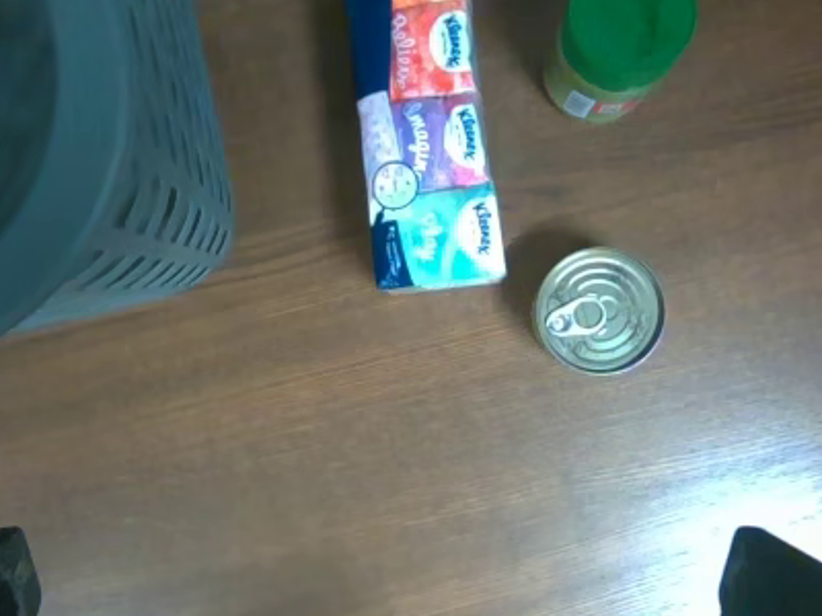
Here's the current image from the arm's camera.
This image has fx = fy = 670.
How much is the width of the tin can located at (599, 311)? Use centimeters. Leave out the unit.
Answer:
7.5
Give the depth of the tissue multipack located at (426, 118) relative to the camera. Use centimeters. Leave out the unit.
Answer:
37.9
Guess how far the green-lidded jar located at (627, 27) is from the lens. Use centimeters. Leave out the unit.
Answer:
34.7
